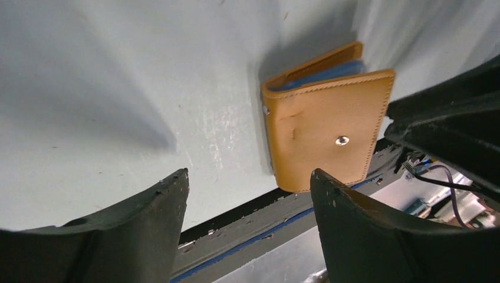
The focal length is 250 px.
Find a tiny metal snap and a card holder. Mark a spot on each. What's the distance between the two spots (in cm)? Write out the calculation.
Tiny metal snap: at (342, 140), depth: about 17.6 cm
Card holder: at (325, 114), depth: about 15.8 cm
Gap in the image plane: about 2.3 cm
Depth gap = 17.6 - 15.8 = 1.8 cm
Distance = sqrt(gap in the image plane^2 + depth gap^2) = sqrt(2.3^2 + 1.8^2) = 2.9 cm
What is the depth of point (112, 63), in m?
0.104
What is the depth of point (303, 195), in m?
0.281
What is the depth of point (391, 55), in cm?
19.3
